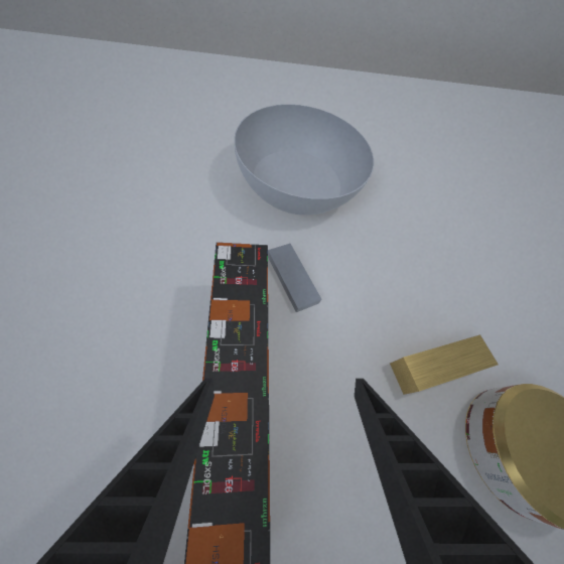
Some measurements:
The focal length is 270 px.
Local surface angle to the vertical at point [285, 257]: 90°
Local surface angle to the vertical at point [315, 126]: 20°
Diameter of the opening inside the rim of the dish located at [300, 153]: 13.8 cm
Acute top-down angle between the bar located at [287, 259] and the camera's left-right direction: 65°
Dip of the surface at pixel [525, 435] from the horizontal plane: 0°
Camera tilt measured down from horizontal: 61°
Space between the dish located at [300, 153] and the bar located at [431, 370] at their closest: 14.2 cm
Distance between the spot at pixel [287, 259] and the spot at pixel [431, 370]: 14.6 cm
